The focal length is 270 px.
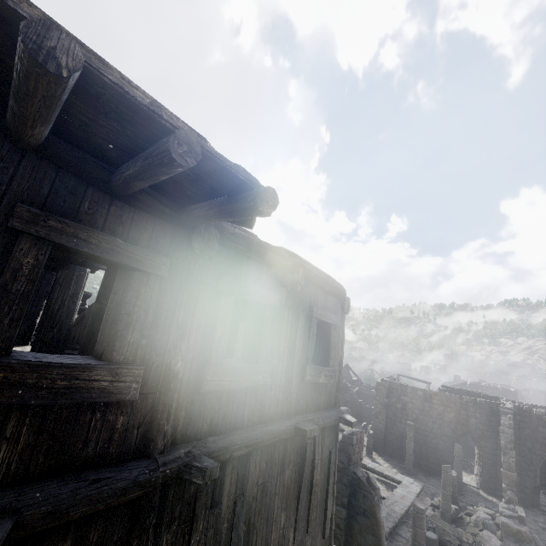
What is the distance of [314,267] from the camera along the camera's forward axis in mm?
5645

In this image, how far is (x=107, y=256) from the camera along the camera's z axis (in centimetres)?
252

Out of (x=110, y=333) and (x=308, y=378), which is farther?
(x=308, y=378)

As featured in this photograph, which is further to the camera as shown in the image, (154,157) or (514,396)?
(514,396)

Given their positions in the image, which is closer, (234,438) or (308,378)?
(234,438)

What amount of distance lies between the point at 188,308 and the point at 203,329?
1.24ft

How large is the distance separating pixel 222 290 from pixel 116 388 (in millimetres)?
1596

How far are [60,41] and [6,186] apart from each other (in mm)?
1383

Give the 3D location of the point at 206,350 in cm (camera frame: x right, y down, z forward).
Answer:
(-84, 98, 345)

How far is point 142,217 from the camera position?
2.94 m

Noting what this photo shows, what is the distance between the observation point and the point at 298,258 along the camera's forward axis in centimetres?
511

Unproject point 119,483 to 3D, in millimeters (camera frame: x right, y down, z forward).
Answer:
(-1369, 1870, 2428)

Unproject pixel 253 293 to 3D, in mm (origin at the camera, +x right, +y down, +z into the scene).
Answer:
(-287, 299, 4078)

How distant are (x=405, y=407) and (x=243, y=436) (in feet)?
95.6

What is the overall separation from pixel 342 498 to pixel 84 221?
12.9 m

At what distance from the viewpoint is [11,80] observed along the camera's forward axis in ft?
5.60

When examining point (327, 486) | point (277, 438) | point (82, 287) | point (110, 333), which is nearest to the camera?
point (110, 333)

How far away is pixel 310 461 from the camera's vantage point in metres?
4.97

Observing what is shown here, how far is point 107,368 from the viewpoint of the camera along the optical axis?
97.1 inches

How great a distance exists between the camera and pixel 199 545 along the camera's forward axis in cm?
308

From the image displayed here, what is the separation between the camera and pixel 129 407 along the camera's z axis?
8.79 ft

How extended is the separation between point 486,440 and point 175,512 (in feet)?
97.5

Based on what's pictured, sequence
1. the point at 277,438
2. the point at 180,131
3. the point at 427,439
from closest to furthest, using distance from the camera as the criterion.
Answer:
the point at 180,131
the point at 277,438
the point at 427,439
